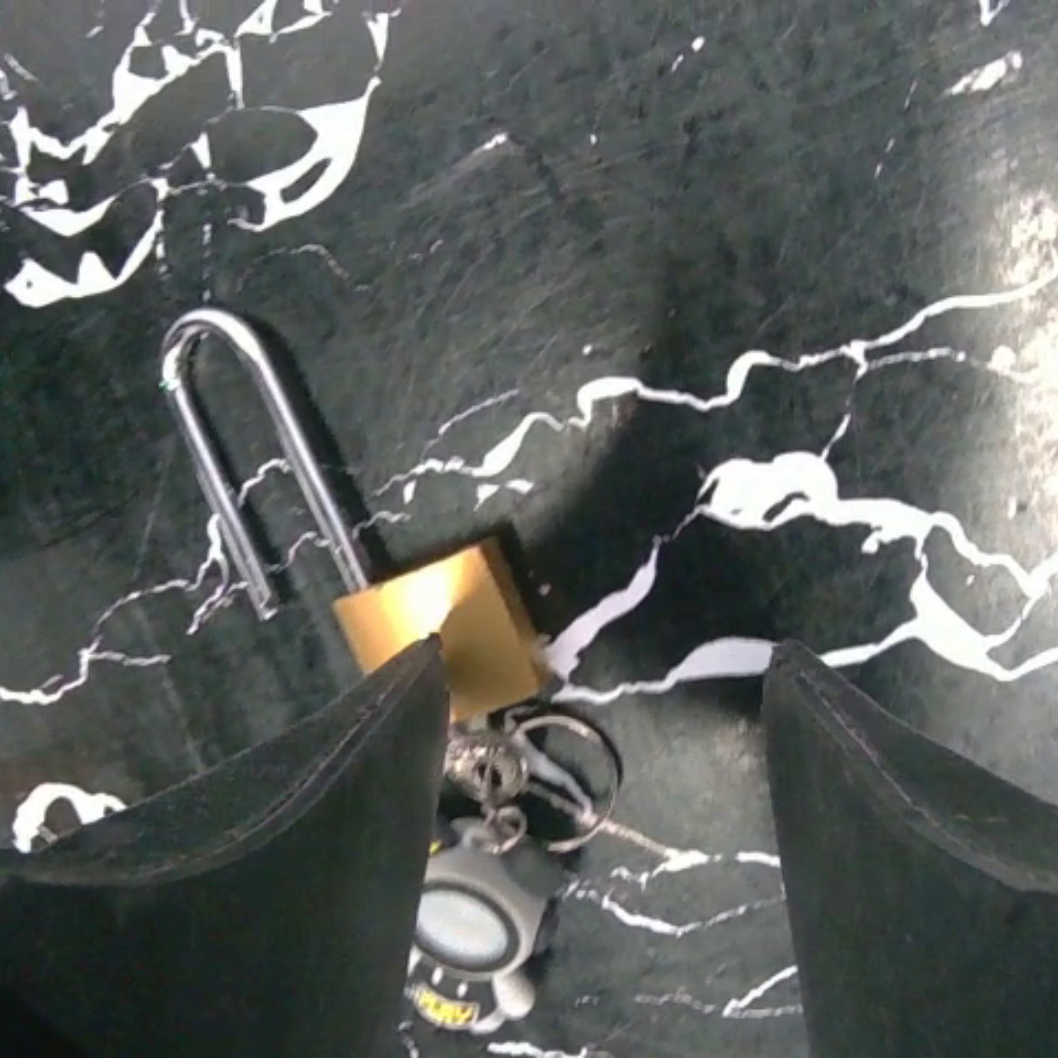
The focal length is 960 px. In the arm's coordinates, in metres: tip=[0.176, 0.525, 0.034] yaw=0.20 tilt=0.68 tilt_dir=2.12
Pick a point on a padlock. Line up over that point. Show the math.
Padlock: at (452, 600)
Where the gripper would land: (619, 637)
Offset right in the image: about -0.024 m
Offset up in the image: about 0.008 m
Image right, in the arm's axes = (cos(yaw), sin(yaw)) = (cos(0.20), sin(0.20)) = (0.980, 0.199)
Image up, in the arm's axes = (-sin(yaw), cos(yaw)) = (-0.199, 0.980)
Move = offset right * image right + offset up * image up = -0.024 * (0.980, 0.199) + 0.008 * (-0.199, 0.980) = (-0.025, 0.003) m
Target = tip + move = (0.176, 0.525) + (-0.025, 0.003) = (0.151, 0.528) m
Length of the move = sqrt((-0.025)^2 + 0.003^2) = 0.025 m
Lined up before moving (within 0.02 m)? 0.025 >= 0.02, so no
